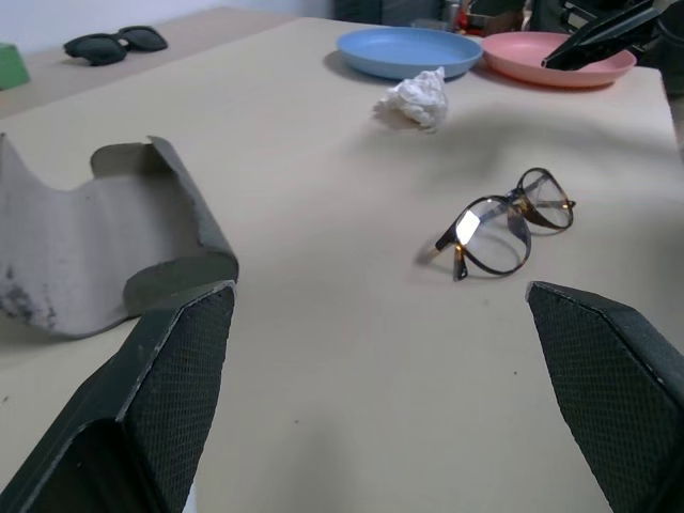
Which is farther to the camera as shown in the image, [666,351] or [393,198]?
[393,198]

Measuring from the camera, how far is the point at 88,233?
0.262m

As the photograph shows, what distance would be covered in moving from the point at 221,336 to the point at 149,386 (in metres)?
0.031

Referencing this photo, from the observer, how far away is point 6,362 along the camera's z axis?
0.185 m

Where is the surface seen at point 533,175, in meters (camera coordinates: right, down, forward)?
(0.148, -0.064, 0.326)

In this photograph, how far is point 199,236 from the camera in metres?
0.211

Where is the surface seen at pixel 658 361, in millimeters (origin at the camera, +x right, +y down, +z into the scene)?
(48, 16, 63)

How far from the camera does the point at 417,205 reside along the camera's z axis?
0.293 m

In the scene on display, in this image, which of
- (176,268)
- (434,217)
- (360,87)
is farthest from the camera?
(360,87)

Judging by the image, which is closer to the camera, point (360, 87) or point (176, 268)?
point (176, 268)

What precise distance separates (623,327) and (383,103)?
1.307 feet

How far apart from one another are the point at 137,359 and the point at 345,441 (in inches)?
4.61

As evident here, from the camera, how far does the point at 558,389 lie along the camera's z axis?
90 mm

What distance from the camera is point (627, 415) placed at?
66 millimetres

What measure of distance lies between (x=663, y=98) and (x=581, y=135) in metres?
0.185

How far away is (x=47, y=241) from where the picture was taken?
251 mm

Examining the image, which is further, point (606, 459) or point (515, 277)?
point (515, 277)

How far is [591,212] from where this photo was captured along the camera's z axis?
11.44 inches

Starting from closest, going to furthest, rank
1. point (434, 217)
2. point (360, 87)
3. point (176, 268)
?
1. point (176, 268)
2. point (434, 217)
3. point (360, 87)

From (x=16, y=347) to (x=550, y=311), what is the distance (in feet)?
0.729

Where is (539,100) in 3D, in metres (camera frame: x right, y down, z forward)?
(0.219, -0.176, 0.468)

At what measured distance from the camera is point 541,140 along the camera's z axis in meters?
0.383
